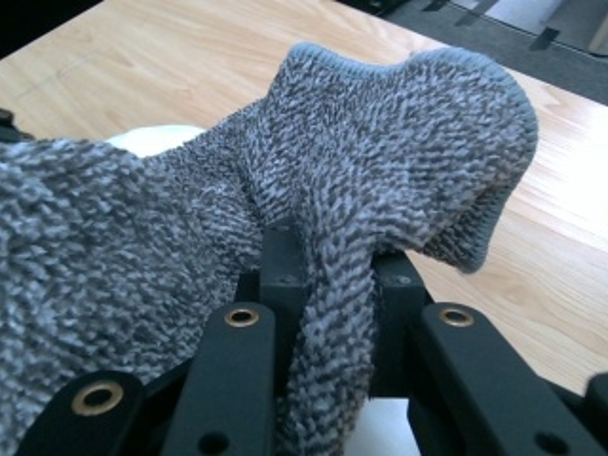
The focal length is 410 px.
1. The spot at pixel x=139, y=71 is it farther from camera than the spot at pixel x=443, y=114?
Yes
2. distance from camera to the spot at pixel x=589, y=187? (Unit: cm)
Approximately 28.9 cm
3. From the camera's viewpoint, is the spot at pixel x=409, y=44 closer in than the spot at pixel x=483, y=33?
Yes
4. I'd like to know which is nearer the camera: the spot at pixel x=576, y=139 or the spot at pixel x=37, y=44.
The spot at pixel x=576, y=139
